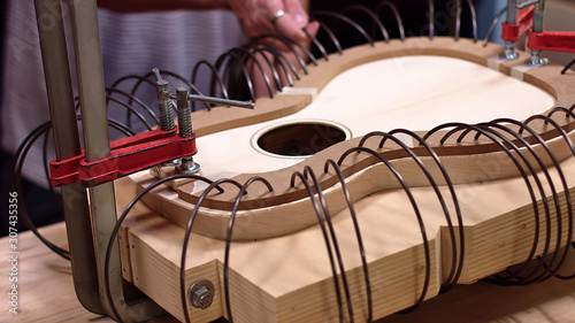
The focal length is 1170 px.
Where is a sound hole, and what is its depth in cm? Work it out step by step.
Position in the image: (300, 139)
Opposite edges: (258, 144), (344, 133)
Apparent size = sqrt((344 - 258)^2 + (144 - 133)^2) = 87 px
Real size ≈ 8.3 cm
Distance = focal length * real size / apparent size = 1170 * 8.3 / 87 = 111.6 cm
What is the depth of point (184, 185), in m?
0.974
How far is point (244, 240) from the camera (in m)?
0.944
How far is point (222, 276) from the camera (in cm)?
91.7
